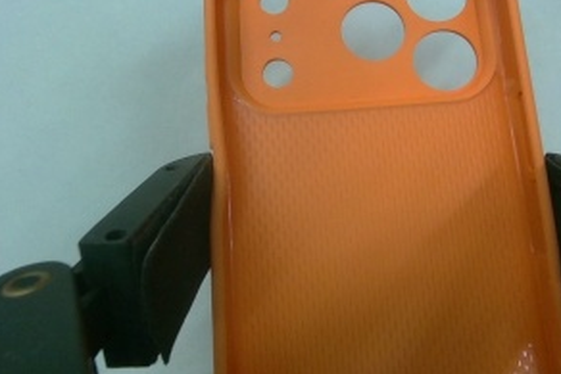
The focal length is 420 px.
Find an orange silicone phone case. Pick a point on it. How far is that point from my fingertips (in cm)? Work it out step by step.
Where the fingertips would meet: pixel (372, 179), depth ≈ 11.4 cm
Orange silicone phone case: pixel (385, 269), depth ≈ 8.8 cm
Forward = object depth − fingertip depth = 8.8 − 11.4 = -2.6 cm
Right of the fingertips ≈ 0.1 cm
Down from the fingertips ≈ 1.7 cm
Straight-line distance = √(forward² + right² + down²) = √((-2.6)² + 0.1² + 1.7²) = 3.1 cm
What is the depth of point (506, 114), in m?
0.094
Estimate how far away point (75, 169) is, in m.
0.142
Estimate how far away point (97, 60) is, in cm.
15.9
